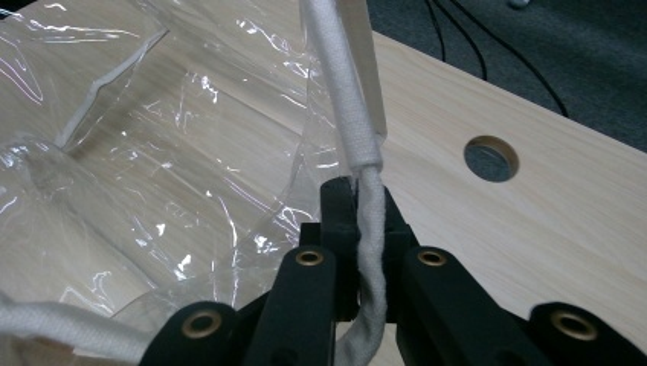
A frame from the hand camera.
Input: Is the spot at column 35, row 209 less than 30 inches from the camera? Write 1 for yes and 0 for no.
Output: 1
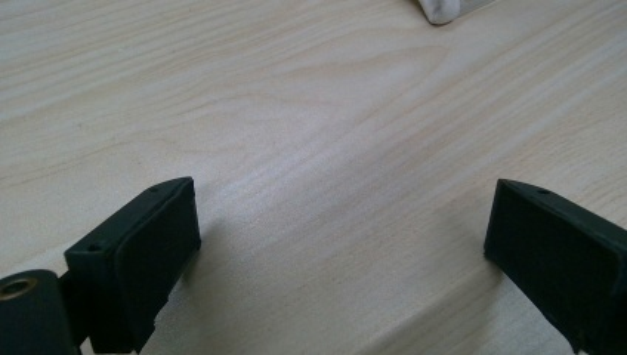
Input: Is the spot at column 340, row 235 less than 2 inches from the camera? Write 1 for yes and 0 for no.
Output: 0
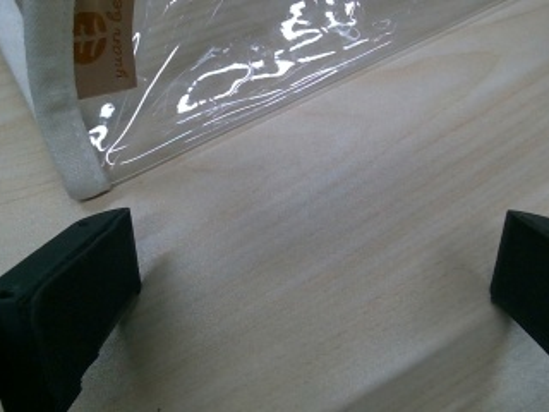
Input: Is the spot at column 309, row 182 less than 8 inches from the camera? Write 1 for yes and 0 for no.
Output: 1
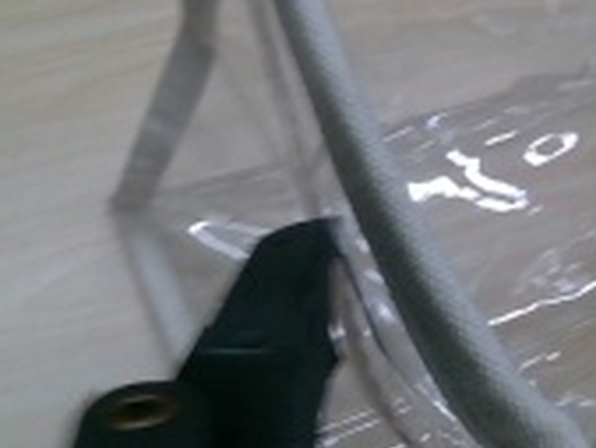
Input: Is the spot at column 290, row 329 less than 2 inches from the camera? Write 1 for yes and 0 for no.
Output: 0
